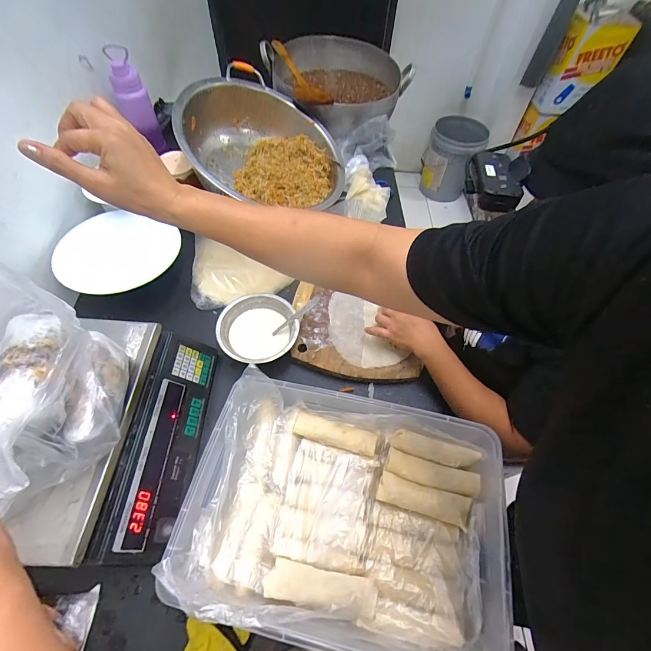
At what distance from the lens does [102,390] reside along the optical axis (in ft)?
1.437

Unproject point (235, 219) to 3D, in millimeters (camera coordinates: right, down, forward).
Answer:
(-95, -113, 360)

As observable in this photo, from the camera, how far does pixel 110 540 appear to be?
1.444 ft

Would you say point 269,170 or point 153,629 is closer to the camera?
point 153,629

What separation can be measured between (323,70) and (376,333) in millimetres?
1058

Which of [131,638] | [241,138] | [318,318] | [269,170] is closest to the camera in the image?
[131,638]

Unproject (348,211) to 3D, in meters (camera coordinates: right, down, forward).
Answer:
(0.052, -0.255, 0.757)

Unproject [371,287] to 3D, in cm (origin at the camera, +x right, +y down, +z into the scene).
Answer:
(5.0, -4.1, 37.0)

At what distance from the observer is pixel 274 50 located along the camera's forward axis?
39.79 inches

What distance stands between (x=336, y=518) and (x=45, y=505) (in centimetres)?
37.4

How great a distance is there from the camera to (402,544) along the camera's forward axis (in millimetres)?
454

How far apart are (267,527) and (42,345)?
1.202 feet

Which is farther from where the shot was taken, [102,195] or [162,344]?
[162,344]

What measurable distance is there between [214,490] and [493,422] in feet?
1.466

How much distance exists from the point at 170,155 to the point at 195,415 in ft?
2.030

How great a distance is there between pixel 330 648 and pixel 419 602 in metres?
0.133

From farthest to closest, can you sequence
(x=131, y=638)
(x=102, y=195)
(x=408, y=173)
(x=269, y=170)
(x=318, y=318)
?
(x=408, y=173), (x=269, y=170), (x=318, y=318), (x=131, y=638), (x=102, y=195)

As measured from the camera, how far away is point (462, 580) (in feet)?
1.397

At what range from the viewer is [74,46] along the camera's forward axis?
0.780 meters

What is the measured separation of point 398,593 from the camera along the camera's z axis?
0.422 meters

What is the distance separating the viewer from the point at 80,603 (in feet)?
1.479

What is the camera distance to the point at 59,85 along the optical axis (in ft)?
2.614
